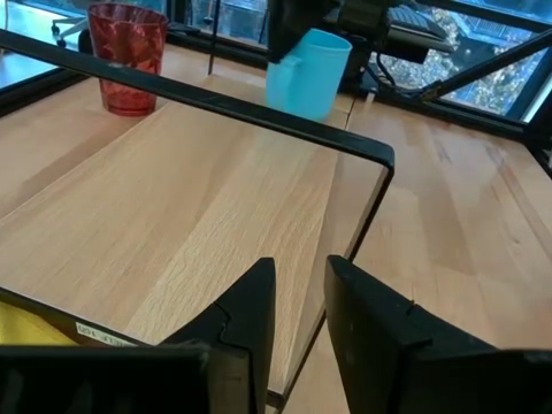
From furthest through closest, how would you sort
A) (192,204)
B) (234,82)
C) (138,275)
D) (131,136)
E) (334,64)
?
(234,82) > (334,64) > (131,136) > (192,204) > (138,275)

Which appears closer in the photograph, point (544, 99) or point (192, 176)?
point (192, 176)

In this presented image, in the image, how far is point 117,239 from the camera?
0.777 feet

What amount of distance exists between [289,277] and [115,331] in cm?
10.9

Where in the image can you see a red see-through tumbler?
[127,58]

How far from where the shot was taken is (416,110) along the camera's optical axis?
2.334ft

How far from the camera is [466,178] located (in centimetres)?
52.5

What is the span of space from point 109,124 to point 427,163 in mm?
425

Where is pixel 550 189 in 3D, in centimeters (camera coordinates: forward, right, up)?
(55.9, 40.2, 2.6)

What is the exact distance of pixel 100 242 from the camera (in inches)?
9.12

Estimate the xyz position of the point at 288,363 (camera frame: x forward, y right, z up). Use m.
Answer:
(0.195, 0.006, -0.082)

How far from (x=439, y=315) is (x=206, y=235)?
19.8cm

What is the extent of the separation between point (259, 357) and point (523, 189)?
0.589m

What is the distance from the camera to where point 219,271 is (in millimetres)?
235

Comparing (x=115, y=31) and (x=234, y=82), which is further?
(x=234, y=82)

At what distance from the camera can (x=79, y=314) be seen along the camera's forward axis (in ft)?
0.622

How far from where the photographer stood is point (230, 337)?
62 millimetres

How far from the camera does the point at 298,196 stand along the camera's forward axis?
1.076 feet
